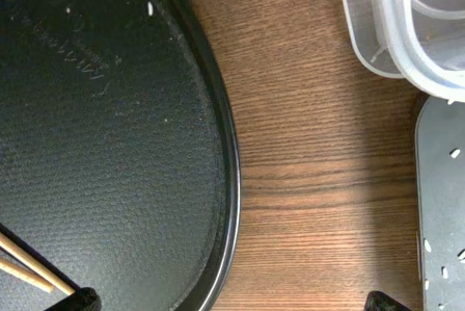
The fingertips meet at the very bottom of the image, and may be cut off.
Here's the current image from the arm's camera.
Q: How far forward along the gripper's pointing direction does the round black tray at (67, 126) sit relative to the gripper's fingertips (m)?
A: 0.143 m.
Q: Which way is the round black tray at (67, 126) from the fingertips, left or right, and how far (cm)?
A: Left by 10.7 cm.
